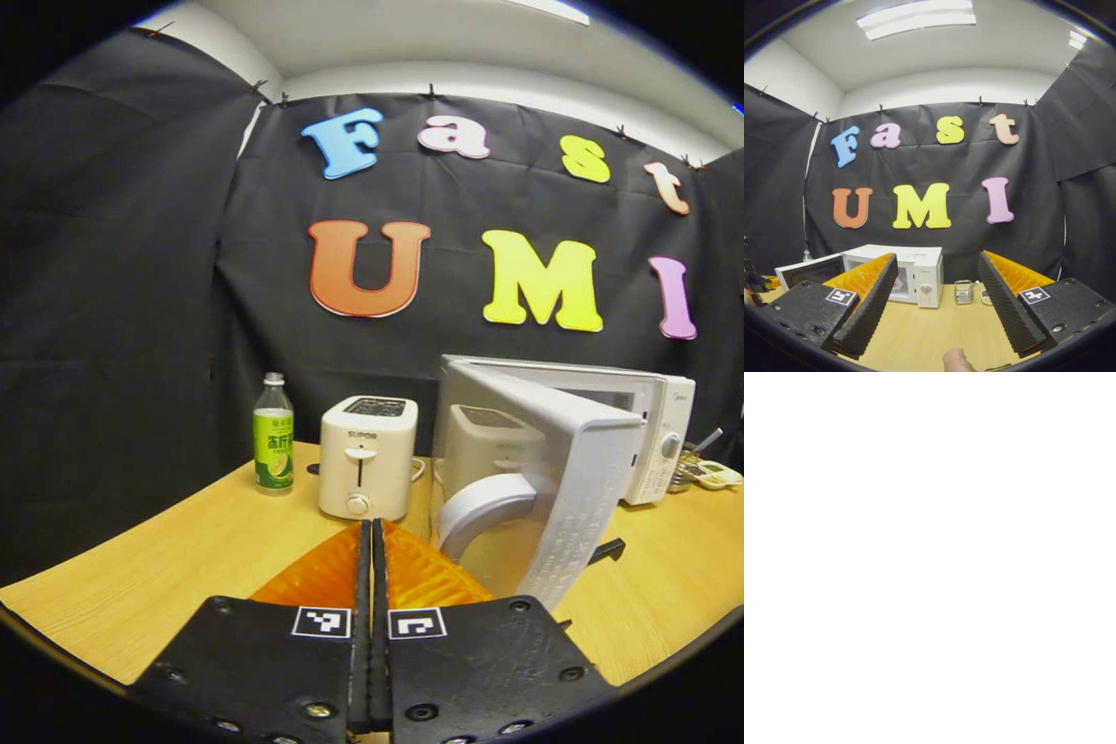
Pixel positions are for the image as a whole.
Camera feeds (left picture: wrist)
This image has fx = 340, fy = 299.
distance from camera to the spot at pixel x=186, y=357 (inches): 29.0
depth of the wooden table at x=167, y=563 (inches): 9.5
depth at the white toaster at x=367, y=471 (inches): 15.2
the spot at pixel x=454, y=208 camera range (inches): 30.6
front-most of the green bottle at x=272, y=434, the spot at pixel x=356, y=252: green bottle at x=272, y=434
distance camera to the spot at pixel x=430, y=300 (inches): 30.9
